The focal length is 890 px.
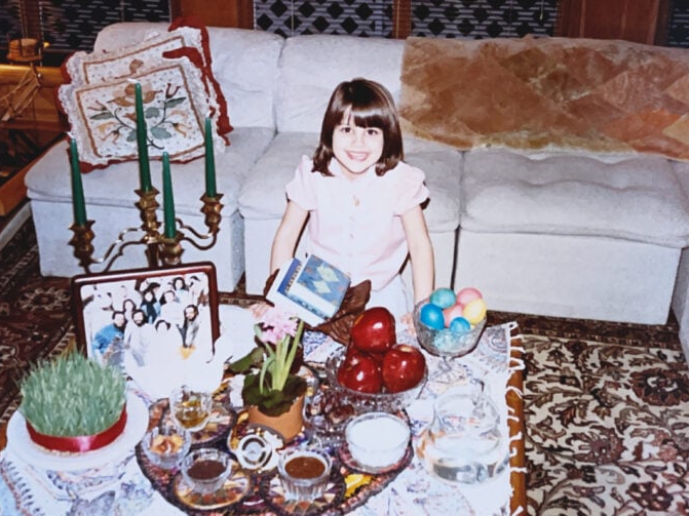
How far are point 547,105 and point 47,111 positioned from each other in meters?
2.56

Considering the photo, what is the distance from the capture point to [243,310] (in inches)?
87.3

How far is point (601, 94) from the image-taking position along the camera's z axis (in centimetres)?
347

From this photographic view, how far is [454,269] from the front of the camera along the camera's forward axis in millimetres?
3245

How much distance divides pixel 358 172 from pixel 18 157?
6.46 feet

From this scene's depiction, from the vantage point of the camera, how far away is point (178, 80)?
337cm

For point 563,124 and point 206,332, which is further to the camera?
point 563,124

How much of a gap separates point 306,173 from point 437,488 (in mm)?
1059

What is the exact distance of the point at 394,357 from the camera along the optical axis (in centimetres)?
179

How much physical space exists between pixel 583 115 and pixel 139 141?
2.24 meters

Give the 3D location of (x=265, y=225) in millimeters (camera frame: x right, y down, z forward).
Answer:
(-283, -118, 3201)

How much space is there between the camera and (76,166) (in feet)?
5.37

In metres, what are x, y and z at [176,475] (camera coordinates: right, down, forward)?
(-0.31, 0.40, 1.66)

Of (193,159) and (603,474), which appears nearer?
(603,474)

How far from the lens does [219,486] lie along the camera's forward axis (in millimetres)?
1625

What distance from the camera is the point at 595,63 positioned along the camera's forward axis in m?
3.49

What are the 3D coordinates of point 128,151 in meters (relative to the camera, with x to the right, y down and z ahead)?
(-0.80, -0.40, 3.31)

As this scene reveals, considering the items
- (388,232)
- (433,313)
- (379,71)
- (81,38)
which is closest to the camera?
(433,313)

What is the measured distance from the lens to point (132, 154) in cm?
332

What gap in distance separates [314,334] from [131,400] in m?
0.47

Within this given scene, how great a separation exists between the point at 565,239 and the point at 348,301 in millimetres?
1304

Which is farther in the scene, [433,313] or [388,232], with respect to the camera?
[388,232]

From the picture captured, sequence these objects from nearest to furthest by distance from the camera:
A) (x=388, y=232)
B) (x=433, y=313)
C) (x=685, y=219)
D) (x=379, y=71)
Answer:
(x=433, y=313) → (x=388, y=232) → (x=685, y=219) → (x=379, y=71)
